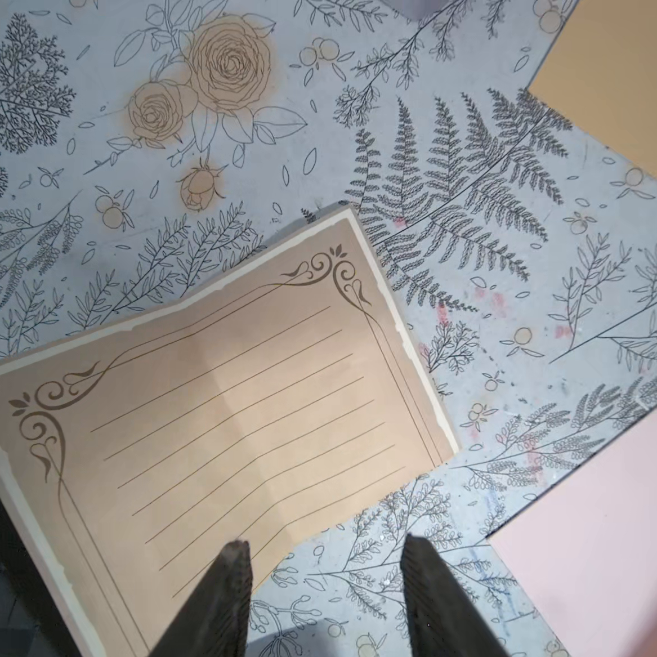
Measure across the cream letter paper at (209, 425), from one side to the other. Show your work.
Physical size ~ 13.4 cm
Edge pixels: (155, 311), (275, 565)
Size in pixels = sqrt((275 - 155)**2 + (565 - 311)**2) = 281 px
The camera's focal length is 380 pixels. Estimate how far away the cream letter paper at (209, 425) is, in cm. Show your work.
Depth = focal length * physical size / size in pixels = 380 * 13.4 / 281 = 18.1 cm
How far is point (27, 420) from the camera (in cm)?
14.7
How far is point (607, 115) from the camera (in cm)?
18.1
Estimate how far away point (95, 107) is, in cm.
18.5
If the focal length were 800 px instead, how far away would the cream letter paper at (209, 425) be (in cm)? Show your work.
Depth = focal length * physical size / size in pixels = 800 * 13.4 / 281 = 38.1 cm
